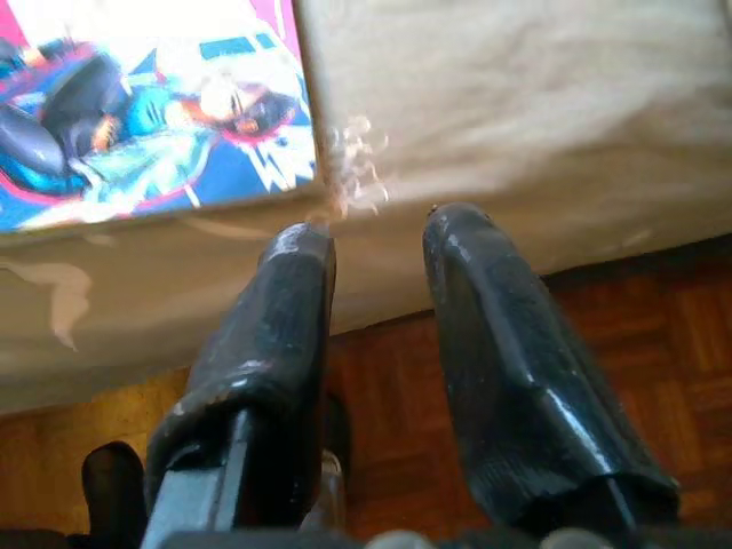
What's the distance to the spot at (375, 125) from the camera position in cm? Digits only. 23.3
Which is at a greater distance from the camera, the spot at (511, 327) or the spot at (418, 181)? spot at (418, 181)
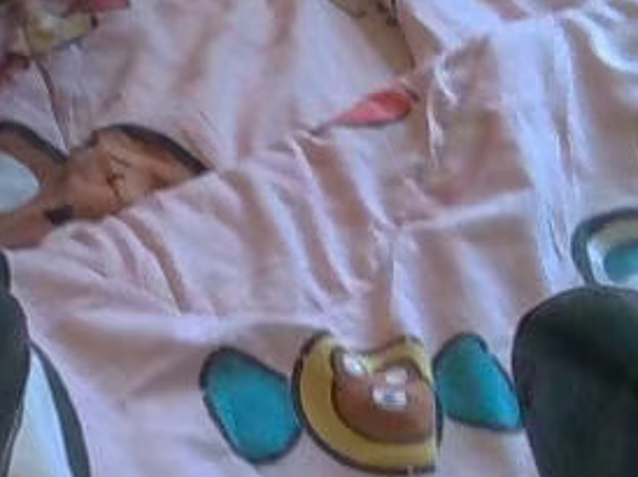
What's the distance to the spot at (108, 401) from the camera position in cm? Digits only. 35.2
